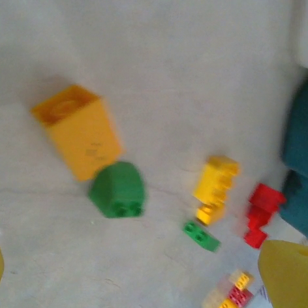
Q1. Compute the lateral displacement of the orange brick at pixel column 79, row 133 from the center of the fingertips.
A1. 2.5 cm to the left

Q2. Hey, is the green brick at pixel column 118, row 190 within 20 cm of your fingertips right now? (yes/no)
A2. yes

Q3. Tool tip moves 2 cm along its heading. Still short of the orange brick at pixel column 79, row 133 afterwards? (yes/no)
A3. yes

